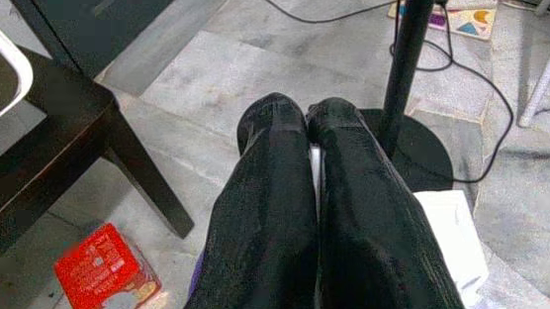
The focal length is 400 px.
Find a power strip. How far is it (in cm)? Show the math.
Location: (459, 0)
Edges: (448, 0), (497, 0)
Size in the image = 497 - 448 = 49 px
Real size ≈ 13.0 cm
Depth = focal length * real size / size in the image = 400 * 13.0 / 49 = 106.1 cm
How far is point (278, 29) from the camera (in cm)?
115.8
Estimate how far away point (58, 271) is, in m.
0.682
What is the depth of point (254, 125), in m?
0.084
